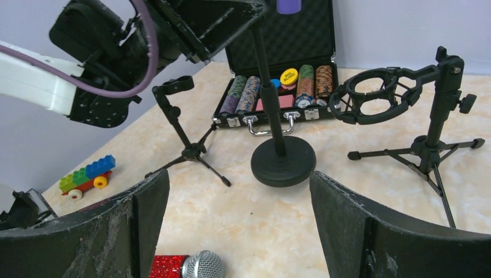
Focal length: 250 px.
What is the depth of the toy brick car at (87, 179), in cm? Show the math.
Real size ≈ 12.8 cm
Edges: (62, 192), (114, 167)
Apparent size = √((114 − 62)² + (192 − 167)²) = 58 px
Distance from the camera = focal length × real size ÷ apparent size = 250 × 12.8 ÷ 58 = 55.2 cm
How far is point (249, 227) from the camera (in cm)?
40.7
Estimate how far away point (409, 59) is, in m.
0.606
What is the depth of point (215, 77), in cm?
87.1
